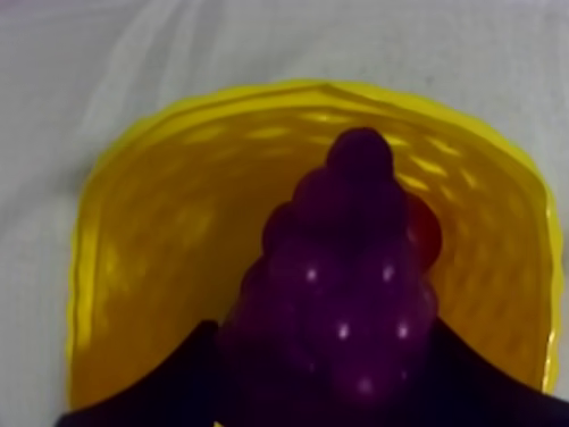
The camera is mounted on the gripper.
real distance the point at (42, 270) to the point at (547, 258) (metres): 0.33
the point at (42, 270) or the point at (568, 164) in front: point at (568, 164)
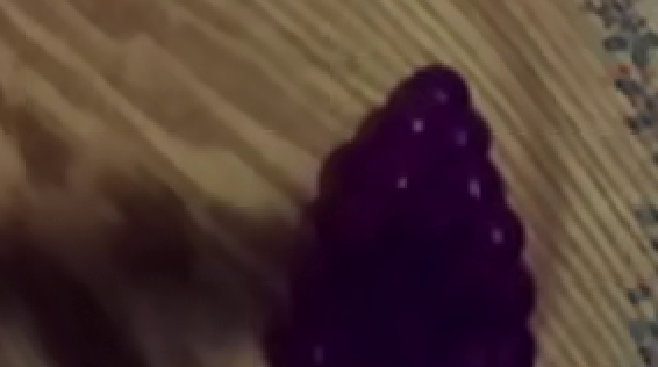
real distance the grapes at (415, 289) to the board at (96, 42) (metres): 0.13
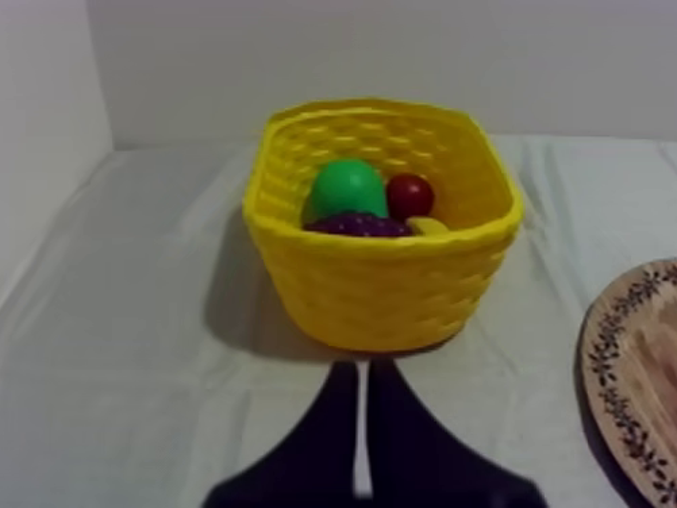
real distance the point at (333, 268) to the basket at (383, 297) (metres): 0.04
